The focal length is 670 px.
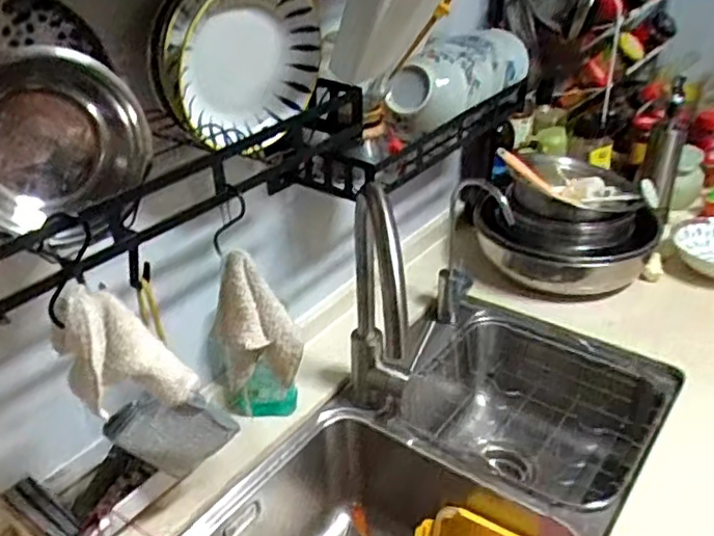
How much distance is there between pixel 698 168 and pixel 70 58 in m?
1.13

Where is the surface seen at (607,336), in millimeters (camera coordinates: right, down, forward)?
(367, 100, 976)

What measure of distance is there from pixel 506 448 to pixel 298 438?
1.107 ft

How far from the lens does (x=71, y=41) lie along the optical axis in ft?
1.81

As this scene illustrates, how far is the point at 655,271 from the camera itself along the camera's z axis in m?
1.07

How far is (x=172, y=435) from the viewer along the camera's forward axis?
65.5 centimetres

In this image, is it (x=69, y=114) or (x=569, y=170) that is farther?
(x=569, y=170)

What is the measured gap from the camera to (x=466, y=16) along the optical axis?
3.161 feet

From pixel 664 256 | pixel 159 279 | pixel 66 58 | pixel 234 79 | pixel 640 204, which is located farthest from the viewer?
pixel 664 256

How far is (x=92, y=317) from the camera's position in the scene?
491 millimetres

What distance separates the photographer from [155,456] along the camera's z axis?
25.85 inches

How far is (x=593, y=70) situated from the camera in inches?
49.14

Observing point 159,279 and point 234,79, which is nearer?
point 234,79

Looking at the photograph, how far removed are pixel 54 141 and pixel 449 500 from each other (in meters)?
0.64

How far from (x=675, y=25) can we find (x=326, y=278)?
34.41 inches

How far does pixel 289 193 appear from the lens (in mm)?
851

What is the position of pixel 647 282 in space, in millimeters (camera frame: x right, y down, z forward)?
(463, 22, 1063)

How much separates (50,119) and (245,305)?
0.23 m

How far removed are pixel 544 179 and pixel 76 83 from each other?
805 mm

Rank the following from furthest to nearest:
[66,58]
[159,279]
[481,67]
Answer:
[481,67] → [159,279] → [66,58]

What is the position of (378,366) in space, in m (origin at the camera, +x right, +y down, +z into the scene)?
(0.028, 0.129, 0.876)

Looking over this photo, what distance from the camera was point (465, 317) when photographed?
1.07 metres

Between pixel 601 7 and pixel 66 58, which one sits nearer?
pixel 66 58
